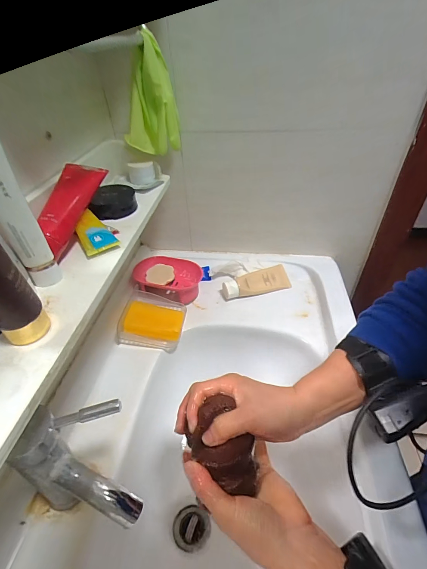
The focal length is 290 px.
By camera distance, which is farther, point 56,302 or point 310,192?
point 310,192

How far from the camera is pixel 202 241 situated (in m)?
0.719

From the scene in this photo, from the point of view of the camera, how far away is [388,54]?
1.384ft

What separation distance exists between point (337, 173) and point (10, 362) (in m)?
0.630

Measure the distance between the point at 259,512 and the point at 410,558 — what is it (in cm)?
17.7

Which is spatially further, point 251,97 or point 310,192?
point 310,192

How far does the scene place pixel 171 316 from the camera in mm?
576

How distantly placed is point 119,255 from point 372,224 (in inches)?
22.54

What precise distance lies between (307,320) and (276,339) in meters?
0.078

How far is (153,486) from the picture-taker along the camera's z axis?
1.574 ft

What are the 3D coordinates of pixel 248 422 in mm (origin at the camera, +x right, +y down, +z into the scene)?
(35, 139, 288)

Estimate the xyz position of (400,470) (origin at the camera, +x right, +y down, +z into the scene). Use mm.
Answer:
(233, 233, 359)

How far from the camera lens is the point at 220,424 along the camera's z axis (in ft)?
0.957

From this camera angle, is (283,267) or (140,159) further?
(283,267)

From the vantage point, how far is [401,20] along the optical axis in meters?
0.381

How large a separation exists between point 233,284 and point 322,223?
0.253m

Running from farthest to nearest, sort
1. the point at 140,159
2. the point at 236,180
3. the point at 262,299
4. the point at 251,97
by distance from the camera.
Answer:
the point at 262,299, the point at 236,180, the point at 140,159, the point at 251,97

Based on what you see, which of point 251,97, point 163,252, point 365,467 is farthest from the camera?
point 163,252

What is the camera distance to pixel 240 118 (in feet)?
1.649

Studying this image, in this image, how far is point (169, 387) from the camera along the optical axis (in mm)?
555

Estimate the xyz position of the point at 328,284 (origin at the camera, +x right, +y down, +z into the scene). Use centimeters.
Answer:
(26.6, 0.0, 66.5)

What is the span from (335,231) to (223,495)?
584mm

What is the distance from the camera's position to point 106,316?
57.3 cm
